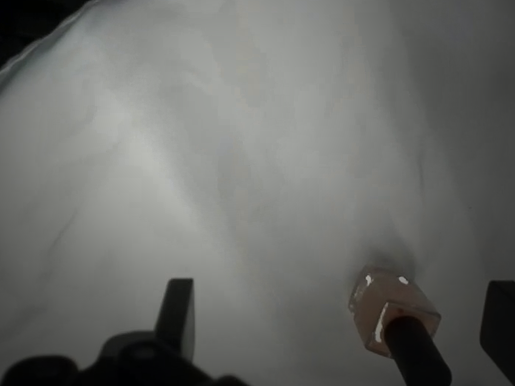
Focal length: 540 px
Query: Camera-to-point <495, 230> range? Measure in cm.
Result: roughly 27.2 centimeters
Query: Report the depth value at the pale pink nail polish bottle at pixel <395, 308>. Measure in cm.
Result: roughly 24.3 centimeters
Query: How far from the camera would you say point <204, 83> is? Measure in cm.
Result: roughly 25.3 centimeters
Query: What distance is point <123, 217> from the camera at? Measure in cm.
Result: roughly 26.8 centimeters
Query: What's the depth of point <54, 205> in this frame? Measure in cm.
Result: roughly 26.6 centimeters
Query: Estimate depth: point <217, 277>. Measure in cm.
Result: roughly 27.7 centimeters
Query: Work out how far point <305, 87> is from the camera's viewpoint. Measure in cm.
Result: roughly 25.5 centimeters
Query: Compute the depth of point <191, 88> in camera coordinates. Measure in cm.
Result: roughly 25.4 centimeters
